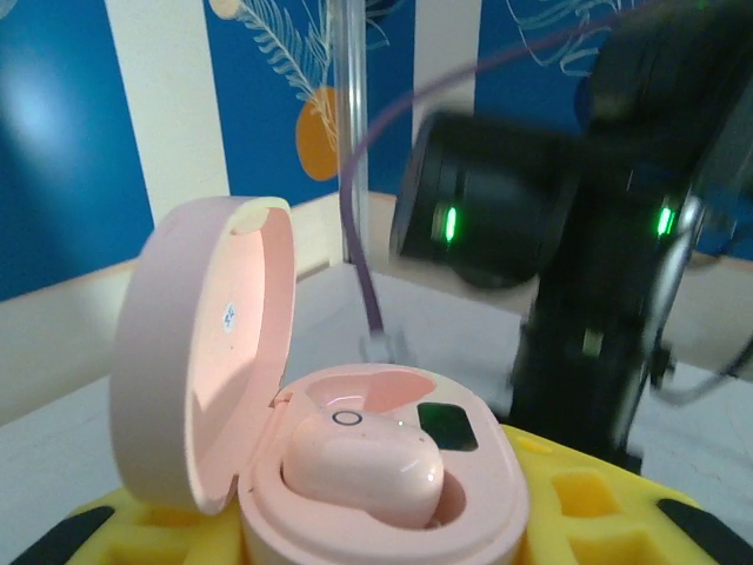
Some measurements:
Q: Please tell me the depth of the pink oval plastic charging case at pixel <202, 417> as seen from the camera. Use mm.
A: 68
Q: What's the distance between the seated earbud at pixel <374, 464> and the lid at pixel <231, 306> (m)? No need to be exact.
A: 0.04
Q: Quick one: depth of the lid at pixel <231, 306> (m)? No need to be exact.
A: 0.08
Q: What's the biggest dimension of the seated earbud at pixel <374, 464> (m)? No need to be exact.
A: 0.02
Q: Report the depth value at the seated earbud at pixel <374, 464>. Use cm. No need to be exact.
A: 6
